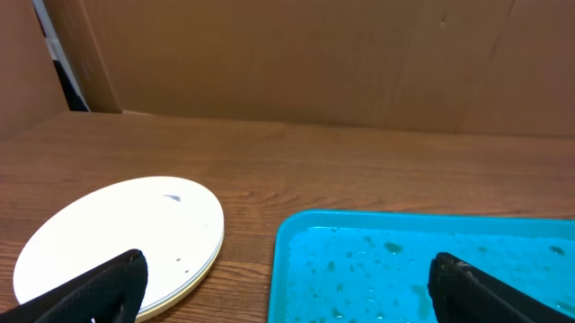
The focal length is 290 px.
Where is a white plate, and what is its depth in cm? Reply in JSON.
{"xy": [154, 214], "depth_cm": 33.4}
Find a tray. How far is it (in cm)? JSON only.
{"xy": [352, 258], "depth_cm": 29.8}
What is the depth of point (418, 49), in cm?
51.3
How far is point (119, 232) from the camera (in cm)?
30.8
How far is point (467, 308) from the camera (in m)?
0.077
